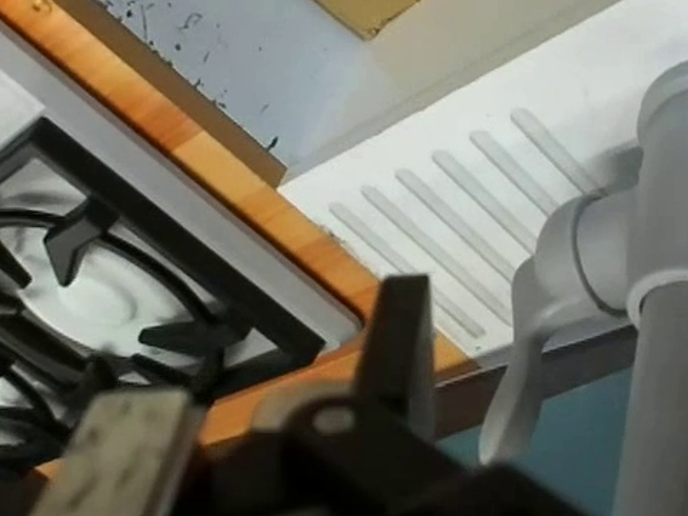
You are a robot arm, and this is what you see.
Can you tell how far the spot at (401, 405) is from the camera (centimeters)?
12 centimeters
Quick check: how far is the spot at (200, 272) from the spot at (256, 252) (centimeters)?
2 centimeters
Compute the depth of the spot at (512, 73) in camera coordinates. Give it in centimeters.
31 centimeters
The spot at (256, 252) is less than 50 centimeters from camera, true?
yes
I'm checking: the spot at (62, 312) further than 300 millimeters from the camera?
yes
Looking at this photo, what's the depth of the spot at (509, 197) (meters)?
0.36 meters
